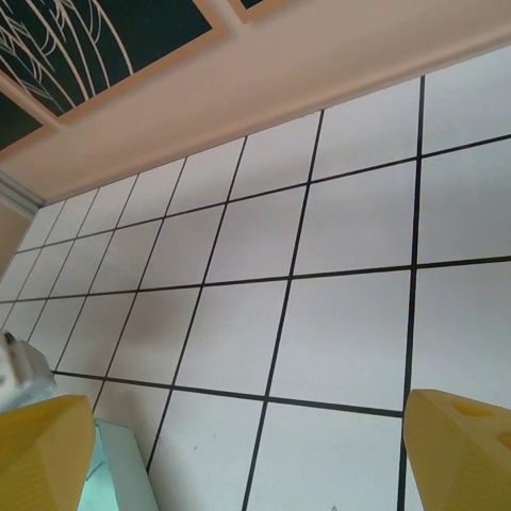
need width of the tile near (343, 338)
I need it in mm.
92
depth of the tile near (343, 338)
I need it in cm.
29.6
